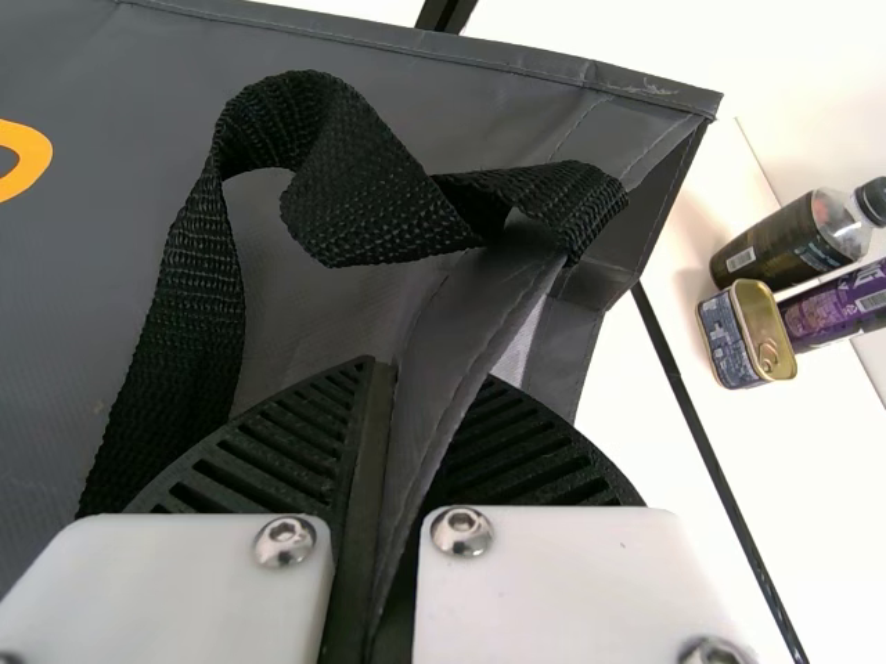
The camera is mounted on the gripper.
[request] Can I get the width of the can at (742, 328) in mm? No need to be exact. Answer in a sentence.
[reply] The estimated width of the can at (742, 328) is 72 mm.
